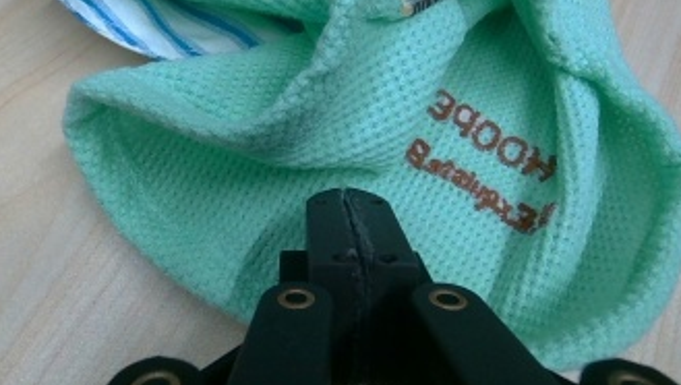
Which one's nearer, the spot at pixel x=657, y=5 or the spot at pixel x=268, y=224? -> spot at pixel x=268, y=224
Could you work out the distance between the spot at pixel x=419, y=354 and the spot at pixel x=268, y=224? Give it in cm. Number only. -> 4.2
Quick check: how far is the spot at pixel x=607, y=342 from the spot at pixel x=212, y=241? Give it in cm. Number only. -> 8.2
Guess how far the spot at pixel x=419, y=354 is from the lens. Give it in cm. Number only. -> 6.9
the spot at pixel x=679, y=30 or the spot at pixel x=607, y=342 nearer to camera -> spot at pixel x=607, y=342
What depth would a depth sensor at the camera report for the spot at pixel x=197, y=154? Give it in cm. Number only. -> 9.7
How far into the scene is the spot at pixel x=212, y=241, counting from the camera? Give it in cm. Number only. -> 9.4
